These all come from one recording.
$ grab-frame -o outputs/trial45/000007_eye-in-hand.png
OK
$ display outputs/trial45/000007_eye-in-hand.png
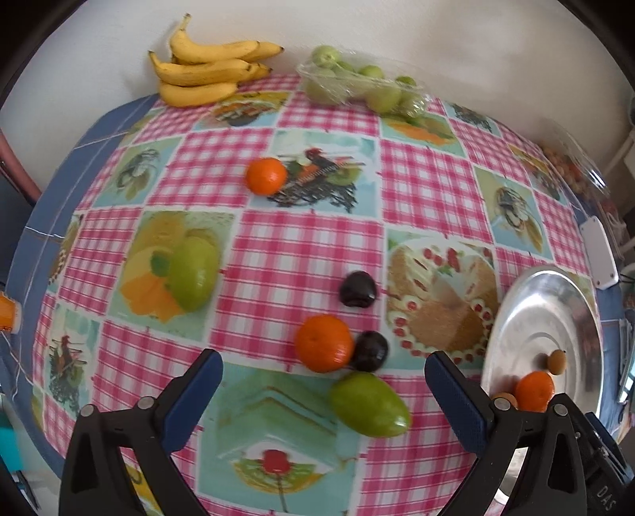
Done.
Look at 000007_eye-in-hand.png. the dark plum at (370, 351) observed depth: 5.6 inches
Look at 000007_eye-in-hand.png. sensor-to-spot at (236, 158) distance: 9.0 inches
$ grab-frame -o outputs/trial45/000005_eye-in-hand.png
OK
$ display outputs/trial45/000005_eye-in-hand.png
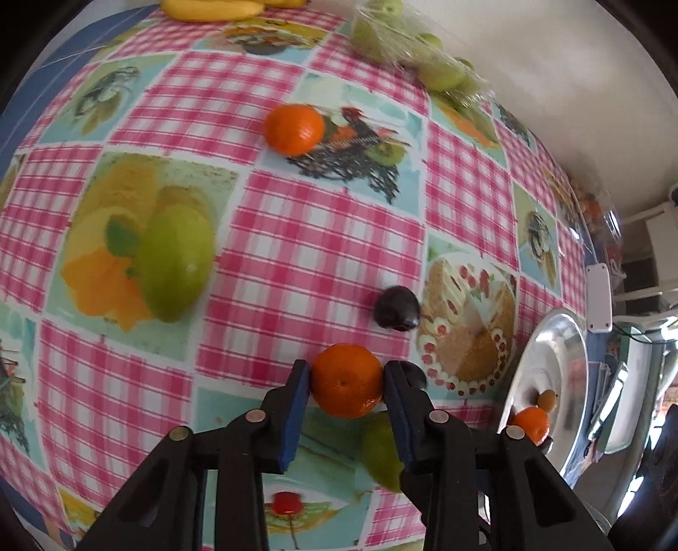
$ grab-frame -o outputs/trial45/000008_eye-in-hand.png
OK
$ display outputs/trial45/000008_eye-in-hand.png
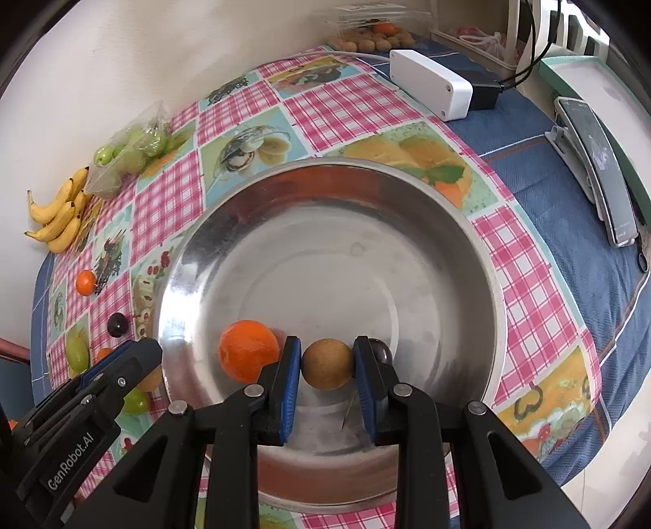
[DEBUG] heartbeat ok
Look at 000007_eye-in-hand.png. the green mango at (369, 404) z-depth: 4.8 inches
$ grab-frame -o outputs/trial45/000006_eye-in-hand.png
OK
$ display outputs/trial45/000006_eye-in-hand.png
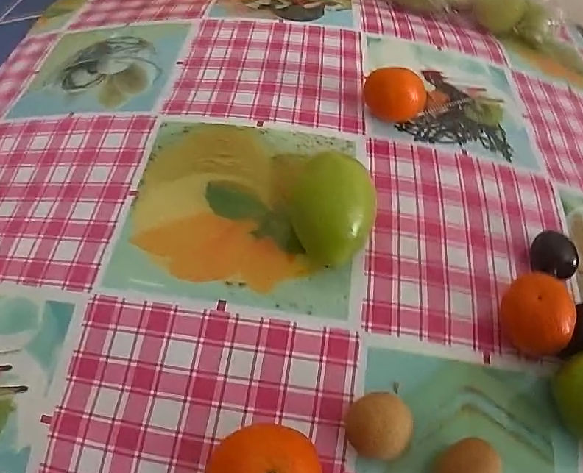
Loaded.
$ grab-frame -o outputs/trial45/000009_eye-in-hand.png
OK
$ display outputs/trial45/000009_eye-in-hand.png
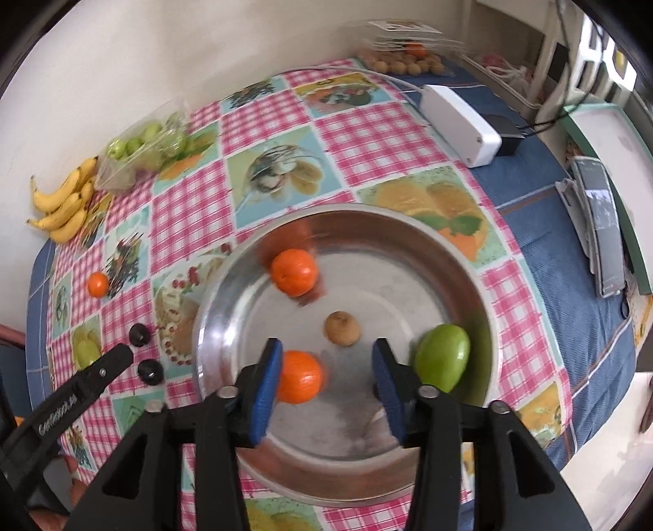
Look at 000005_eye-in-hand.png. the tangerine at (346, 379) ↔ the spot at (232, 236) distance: 3.8 inches
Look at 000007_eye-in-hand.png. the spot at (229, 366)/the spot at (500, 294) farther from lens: The spot at (500, 294)
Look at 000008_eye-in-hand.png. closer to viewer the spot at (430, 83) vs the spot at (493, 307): The spot at (493, 307)
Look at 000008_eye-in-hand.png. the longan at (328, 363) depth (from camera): 4.3 inches
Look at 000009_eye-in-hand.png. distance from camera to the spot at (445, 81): 11.0 inches
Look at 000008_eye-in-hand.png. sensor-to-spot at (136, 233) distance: 9.7 inches
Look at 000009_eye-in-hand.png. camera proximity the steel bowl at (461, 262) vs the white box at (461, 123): The steel bowl
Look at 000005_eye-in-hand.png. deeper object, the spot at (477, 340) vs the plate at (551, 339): The plate at (551, 339)
